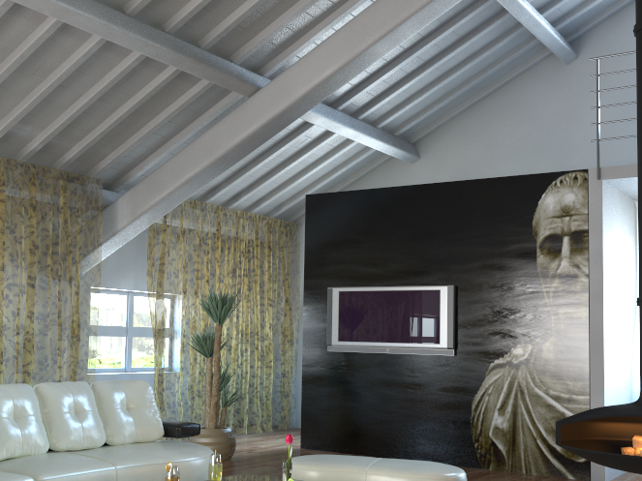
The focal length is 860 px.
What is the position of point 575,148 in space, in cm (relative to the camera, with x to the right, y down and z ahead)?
(266, -96, 927)

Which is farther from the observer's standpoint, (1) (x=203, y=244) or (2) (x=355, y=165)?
(1) (x=203, y=244)

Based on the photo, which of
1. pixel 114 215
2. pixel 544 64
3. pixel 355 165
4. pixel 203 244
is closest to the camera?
pixel 114 215

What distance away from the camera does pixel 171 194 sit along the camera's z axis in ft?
25.8

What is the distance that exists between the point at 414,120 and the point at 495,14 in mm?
1659

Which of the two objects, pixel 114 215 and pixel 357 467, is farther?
pixel 114 215

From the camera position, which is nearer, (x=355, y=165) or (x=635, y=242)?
(x=635, y=242)

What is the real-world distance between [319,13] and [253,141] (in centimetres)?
122

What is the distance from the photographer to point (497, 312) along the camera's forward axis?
7.76 m

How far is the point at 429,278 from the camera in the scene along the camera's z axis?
8.13 metres

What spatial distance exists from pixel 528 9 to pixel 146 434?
16.9ft

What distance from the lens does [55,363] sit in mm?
12261

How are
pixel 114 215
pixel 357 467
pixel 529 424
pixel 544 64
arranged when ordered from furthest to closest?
pixel 544 64 > pixel 114 215 > pixel 529 424 > pixel 357 467

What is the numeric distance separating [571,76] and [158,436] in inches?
240

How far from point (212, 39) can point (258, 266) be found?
16197mm

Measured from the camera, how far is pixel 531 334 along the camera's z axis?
7583 millimetres

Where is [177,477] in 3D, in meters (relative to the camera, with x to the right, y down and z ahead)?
(-0.69, 1.14, 4.07)

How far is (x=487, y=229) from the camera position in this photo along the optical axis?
790 cm

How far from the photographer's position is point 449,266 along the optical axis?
8043 mm

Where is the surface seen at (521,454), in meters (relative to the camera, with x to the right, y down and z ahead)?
(1.72, 1.85, 7.51)

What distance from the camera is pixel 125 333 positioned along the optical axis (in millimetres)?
9582

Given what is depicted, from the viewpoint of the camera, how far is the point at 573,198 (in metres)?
7.53

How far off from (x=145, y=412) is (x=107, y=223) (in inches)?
119
